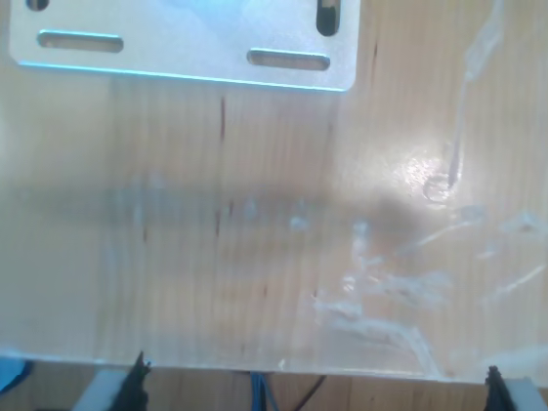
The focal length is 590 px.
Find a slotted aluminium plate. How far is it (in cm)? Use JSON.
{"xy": [200, 39], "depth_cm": 22.5}
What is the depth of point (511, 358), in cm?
24.6
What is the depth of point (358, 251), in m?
0.240
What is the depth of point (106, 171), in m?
0.230
